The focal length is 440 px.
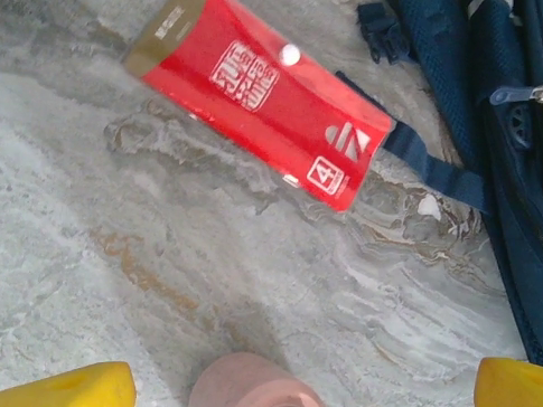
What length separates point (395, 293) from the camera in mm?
301

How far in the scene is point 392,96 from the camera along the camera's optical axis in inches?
12.77

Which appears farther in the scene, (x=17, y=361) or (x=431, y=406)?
(x=431, y=406)

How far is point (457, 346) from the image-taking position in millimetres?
314

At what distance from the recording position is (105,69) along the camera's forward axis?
254mm

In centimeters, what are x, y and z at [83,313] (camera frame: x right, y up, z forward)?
(-9.8, -5.8, 23.1)

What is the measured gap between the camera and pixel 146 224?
0.816ft

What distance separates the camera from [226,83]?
0.268 m

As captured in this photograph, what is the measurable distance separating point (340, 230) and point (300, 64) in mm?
112

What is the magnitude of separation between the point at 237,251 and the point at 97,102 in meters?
0.116

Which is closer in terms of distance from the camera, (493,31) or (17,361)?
(17,361)

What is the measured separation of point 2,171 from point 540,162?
13.47 inches

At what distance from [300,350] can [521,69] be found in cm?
25.1

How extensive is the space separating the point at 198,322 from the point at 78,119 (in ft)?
0.430

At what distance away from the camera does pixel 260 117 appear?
0.901 ft

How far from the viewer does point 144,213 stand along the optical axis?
0.250 m

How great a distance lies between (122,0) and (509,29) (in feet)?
0.874

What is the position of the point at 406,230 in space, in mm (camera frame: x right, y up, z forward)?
(97, -20, 311)

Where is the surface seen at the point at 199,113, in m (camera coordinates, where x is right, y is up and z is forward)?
(-0.042, 0.053, 0.264)

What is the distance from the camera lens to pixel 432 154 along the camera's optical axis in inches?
13.02
